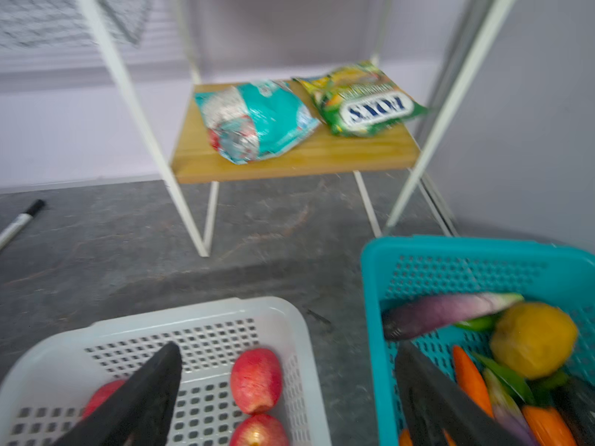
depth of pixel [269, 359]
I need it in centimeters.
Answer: 26.6 cm.
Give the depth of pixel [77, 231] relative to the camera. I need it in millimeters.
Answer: 422 mm.
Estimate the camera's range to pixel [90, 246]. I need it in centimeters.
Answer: 40.6 cm.
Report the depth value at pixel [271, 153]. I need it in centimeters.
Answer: 27.3 cm.
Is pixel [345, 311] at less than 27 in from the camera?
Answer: Yes.
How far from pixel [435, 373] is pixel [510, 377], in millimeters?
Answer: 309 mm.
